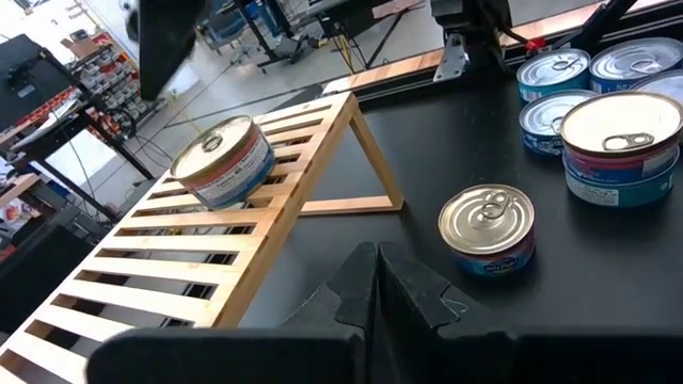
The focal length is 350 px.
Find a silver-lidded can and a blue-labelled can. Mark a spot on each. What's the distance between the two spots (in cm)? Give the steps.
Silver-lidded can: pixel (487, 214), depth: about 33.0 cm
Blue-labelled can: pixel (553, 73), depth: about 45.2 cm
Gap in the image plane: about 22.8 cm
Depth gap = 45.2 - 33.0 = 12.2 cm
Total distance = sqrt(gap in the image plane^2 + depth gap^2) = sqrt(22.8^2 + 12.2^2) = 25.9 cm
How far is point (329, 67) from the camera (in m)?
3.448
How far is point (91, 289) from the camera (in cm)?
30.5
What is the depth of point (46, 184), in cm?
255.3
